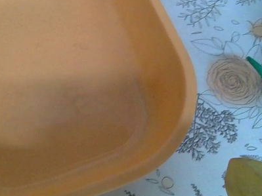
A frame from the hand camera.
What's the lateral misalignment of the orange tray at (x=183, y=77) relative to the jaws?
39 mm right
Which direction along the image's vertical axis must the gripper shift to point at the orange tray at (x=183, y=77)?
up
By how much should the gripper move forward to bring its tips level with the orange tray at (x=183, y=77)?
about 44 mm
